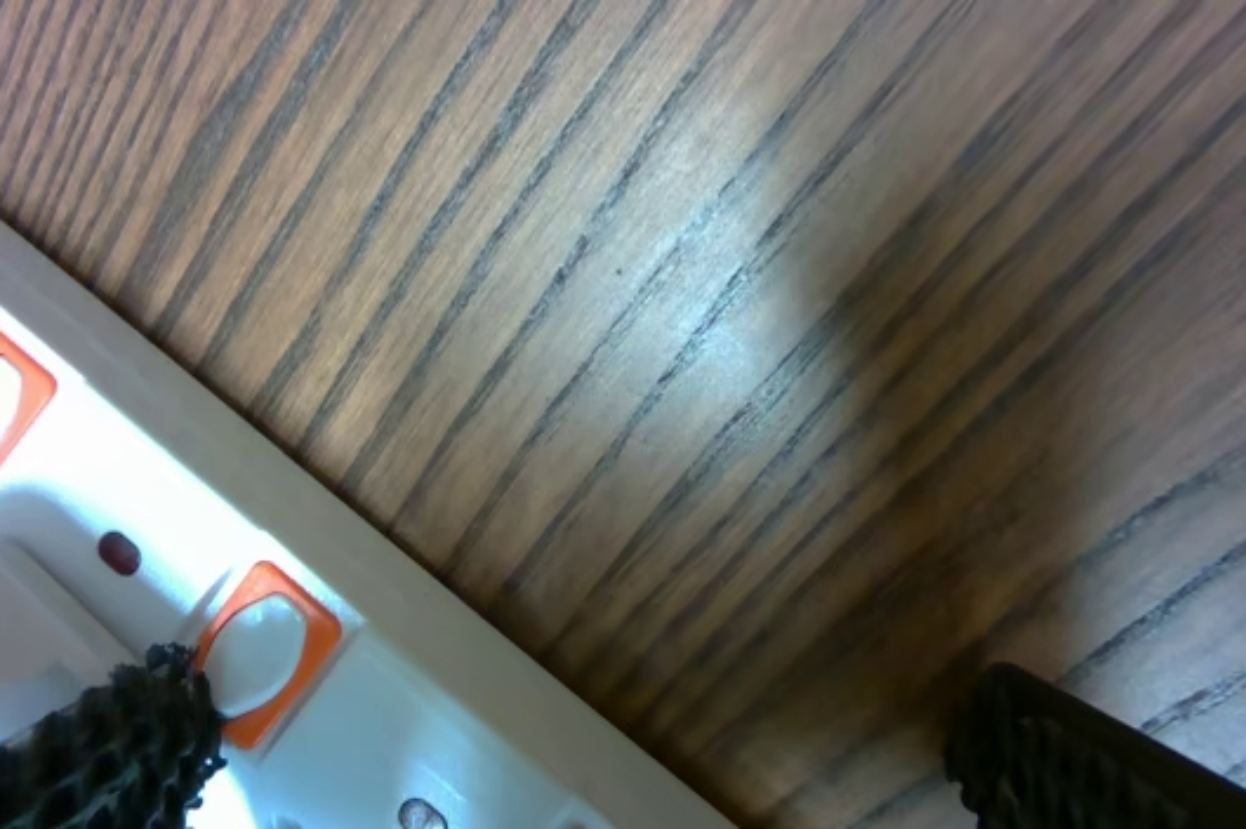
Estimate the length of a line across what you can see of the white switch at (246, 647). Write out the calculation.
True size ≈ 1.1 cm
Edges: (224, 625), (284, 685)
Size in pixels = sqrt((284 - 224)^2 + (685 - 625)^2) = 85 px
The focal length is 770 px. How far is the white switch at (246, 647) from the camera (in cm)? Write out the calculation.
Depth = focal length * true size / size in pixels = 770 * 1.1 / 85 = 10.0 cm
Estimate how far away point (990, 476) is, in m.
0.093
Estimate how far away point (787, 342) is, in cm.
9.7
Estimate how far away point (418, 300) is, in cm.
11.1
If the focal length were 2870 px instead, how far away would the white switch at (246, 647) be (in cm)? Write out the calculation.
Depth = focal length * true size / size in pixels = 2870 * 1.1 / 85 = 37.1 cm
